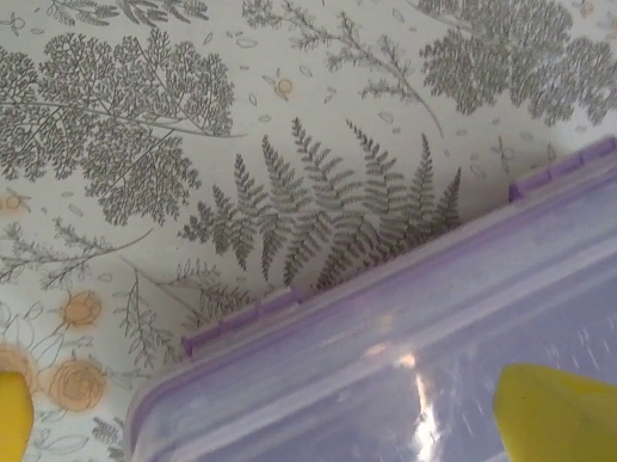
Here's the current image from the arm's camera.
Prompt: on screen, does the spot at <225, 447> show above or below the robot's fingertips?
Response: In the photo, the spot at <225, 447> is below the robot's fingertips.

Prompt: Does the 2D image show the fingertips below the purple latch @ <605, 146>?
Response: Yes.

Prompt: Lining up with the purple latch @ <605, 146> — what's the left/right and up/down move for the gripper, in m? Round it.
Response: Go 0.15m to the right and 0.02m up.

